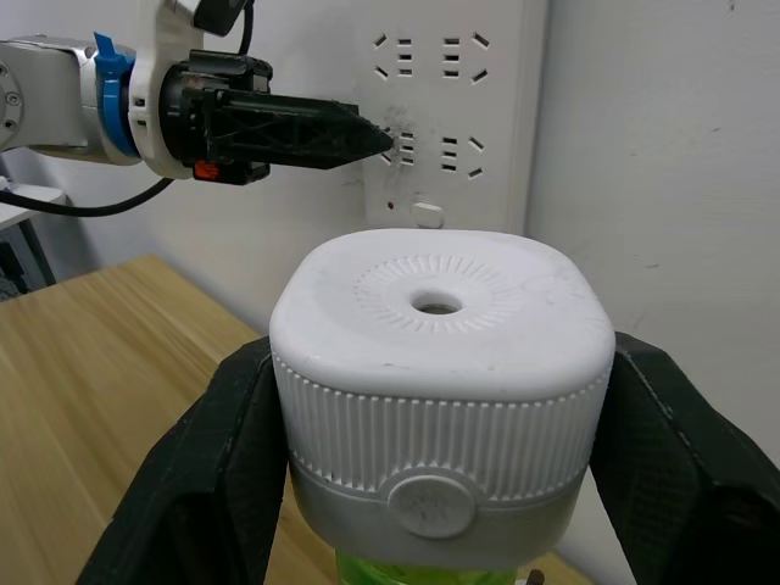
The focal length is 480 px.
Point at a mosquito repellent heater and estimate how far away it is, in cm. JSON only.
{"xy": [439, 366], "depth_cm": 6.5}
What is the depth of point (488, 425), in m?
0.065
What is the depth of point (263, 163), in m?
0.248
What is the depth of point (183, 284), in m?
0.601
